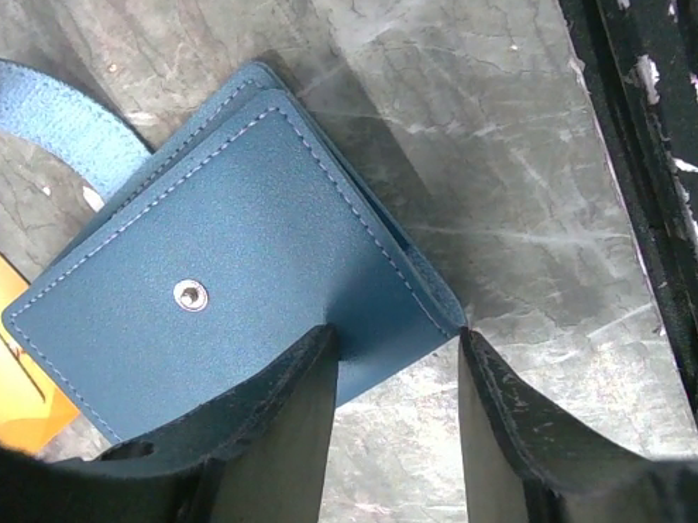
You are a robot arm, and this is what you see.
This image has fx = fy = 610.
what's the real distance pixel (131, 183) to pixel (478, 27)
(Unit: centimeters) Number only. 9.8
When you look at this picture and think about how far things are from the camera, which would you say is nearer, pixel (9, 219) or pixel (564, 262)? pixel (564, 262)
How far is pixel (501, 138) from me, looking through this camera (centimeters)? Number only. 13.7
